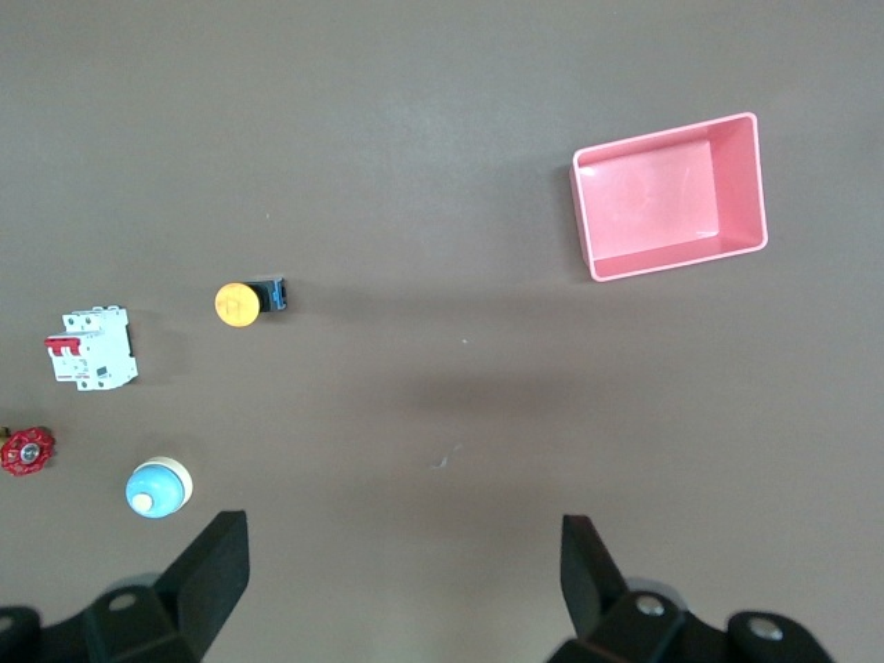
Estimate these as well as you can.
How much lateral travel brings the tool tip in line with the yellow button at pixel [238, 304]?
left 6.6 in
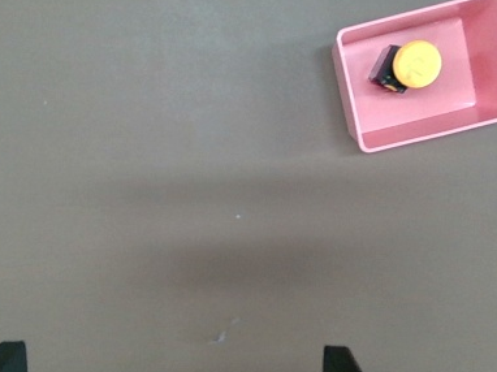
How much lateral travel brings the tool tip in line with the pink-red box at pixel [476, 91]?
right 10.8 in
